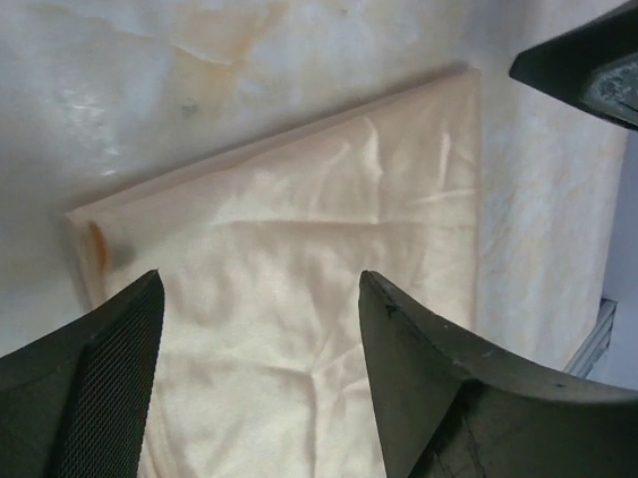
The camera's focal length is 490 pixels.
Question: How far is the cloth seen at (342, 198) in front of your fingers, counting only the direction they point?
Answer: 8.0 cm.

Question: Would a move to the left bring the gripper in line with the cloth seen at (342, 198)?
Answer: No

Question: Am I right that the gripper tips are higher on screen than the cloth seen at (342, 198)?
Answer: No.

